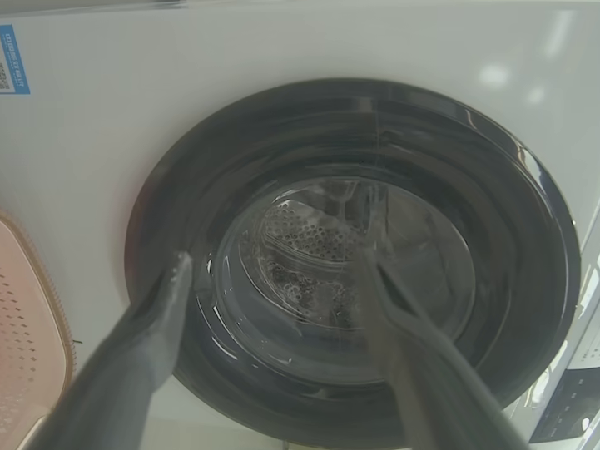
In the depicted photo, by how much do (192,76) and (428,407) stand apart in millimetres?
381

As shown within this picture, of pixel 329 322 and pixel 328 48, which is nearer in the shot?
pixel 328 48

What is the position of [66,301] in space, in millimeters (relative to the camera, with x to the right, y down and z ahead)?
(-330, 109, 555)

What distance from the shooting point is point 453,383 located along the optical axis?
0.068 meters

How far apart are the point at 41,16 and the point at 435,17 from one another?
1.196 ft

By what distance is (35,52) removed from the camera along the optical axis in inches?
15.43

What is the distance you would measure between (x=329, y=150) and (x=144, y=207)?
7.82 inches

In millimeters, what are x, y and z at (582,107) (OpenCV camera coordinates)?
(252, -105, 372)

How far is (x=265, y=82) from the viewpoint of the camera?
1.238 feet

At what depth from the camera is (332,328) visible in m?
0.537

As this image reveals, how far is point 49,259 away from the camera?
1.705ft

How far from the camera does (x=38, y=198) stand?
1.556 feet

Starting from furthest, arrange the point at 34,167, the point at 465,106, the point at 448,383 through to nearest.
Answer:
1. the point at 34,167
2. the point at 465,106
3. the point at 448,383

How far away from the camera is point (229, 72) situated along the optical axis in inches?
14.88

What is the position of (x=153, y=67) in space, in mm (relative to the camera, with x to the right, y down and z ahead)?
(-140, -151, 385)

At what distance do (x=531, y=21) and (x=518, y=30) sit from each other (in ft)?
0.038

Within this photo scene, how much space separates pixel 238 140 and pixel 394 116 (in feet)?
0.457

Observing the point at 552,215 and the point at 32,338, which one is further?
the point at 32,338

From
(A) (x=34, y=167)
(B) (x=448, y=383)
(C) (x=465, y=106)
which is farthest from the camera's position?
(A) (x=34, y=167)

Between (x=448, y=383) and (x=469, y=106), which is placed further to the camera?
(x=469, y=106)

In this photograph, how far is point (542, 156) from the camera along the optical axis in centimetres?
39.3

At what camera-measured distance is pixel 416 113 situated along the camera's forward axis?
0.350 meters

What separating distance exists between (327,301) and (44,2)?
0.647 meters
